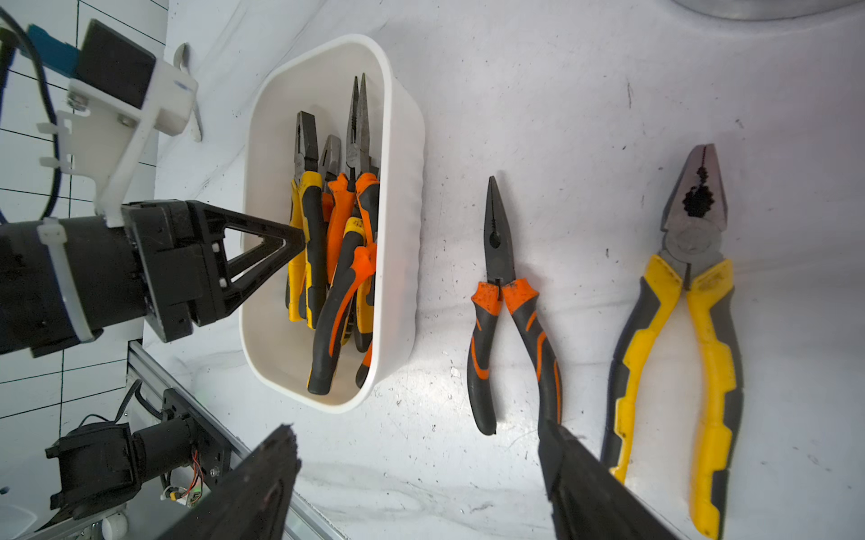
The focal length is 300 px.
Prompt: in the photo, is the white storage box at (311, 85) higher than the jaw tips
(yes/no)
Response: yes

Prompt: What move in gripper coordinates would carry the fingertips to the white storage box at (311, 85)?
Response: left by 95 mm, then up by 104 mm, then forward by 233 mm

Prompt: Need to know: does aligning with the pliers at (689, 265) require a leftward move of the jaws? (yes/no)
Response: no

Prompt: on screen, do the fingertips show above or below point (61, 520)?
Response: above

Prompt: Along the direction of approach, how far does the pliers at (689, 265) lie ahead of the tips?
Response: 72 mm

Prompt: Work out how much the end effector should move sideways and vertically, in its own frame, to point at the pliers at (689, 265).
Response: right by 131 mm, then up by 24 mm

